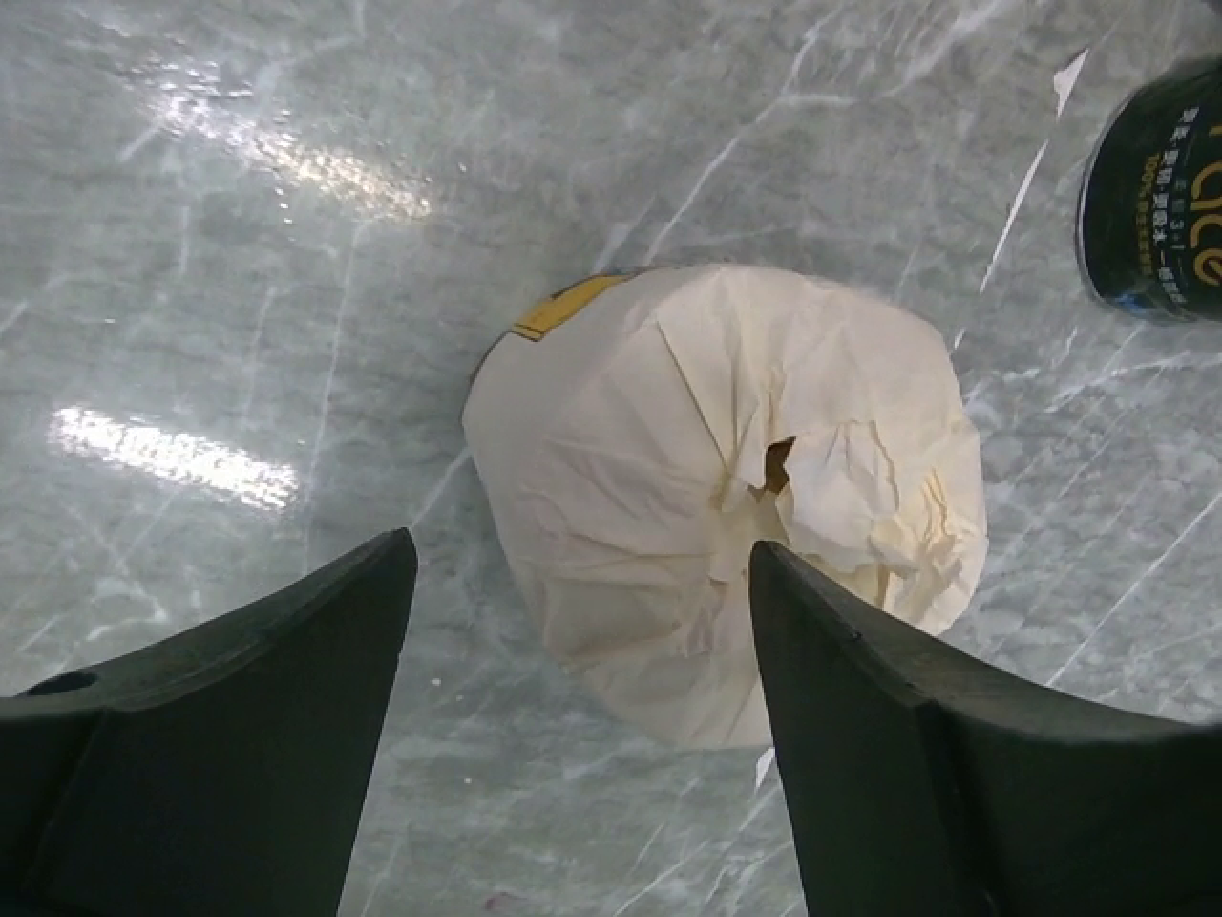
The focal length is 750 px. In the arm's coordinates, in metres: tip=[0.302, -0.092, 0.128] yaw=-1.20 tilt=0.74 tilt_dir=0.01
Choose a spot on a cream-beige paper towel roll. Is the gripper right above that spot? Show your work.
Cream-beige paper towel roll: at (621, 430)
Spot straight below the gripper: (577, 550)
Offset right in the picture: about 0.010 m
Offset up in the picture: about 0.024 m
Picture right, in the arm's axes = (cos(yaw), sin(yaw)) = (cos(-1.20), sin(-1.20)) = (0.362, -0.932)
Picture up, in the arm's axes = (-sin(yaw), cos(yaw)) = (0.932, 0.362)
Move = offset right * picture right + offset up * picture up = 0.010 * (0.362, -0.932) + 0.024 * (0.932, 0.362) = (0.026, -0.001) m
Target = tip + move = (0.302, -0.092) + (0.026, -0.001) = (0.328, -0.093) m
Length of the move = sqrt(0.026^2 + (-0.001)^2) = 0.026 m
Lined up (within 0.02 m)? 0.026 >= 0.02, so no
